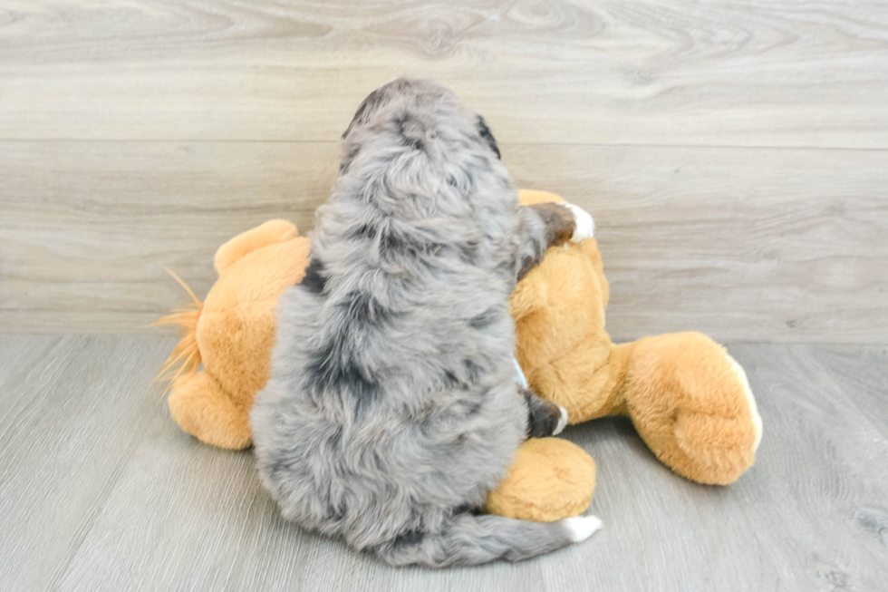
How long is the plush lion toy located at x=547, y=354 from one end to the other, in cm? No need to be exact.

40 centimetres

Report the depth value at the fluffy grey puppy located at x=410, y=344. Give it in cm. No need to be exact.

41 centimetres

